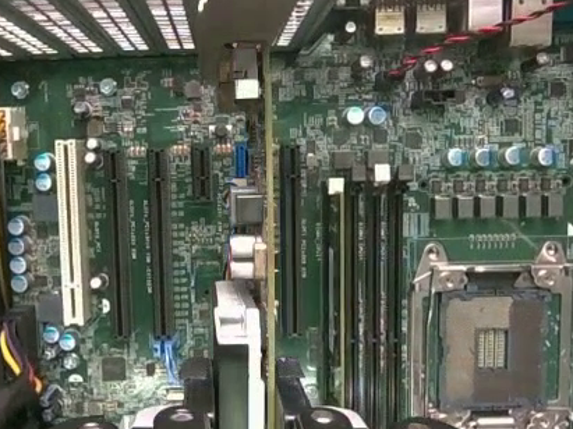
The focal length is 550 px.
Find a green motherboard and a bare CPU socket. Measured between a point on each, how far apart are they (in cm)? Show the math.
Green motherboard: at (490, 102), depth: about 25.4 cm
Bare CPU socket: at (490, 344), depth: about 26.2 cm
Offset in the image plane: about 11.5 cm
Depth offset = 26.2 - 25.4 = 0.8 cm
Distance = sqrt(offset in the image plane^2 + depth offset^2) = sqrt(11.5^2 + 0.8^2) = 11.5 cm
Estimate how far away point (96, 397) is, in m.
0.271
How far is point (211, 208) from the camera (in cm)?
26.2
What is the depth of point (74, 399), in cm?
27.2
